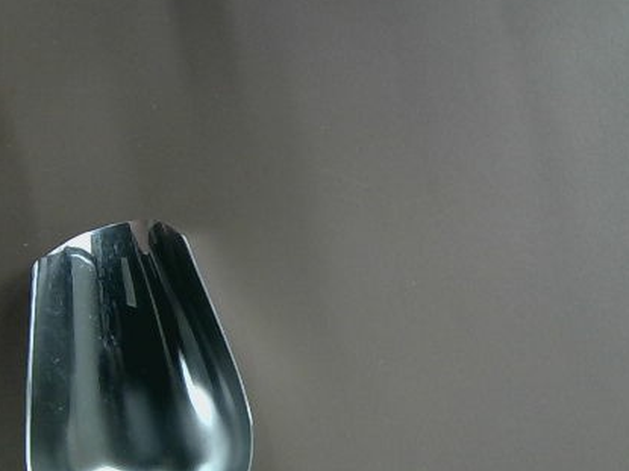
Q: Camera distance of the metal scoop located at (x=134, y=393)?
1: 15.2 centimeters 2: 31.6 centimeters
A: 2
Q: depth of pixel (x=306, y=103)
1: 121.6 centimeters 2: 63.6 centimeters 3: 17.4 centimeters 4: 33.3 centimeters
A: 4
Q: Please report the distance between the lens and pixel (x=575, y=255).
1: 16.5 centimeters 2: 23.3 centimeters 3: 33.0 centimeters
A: 3
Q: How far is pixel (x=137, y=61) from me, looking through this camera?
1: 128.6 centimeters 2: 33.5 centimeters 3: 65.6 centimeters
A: 2
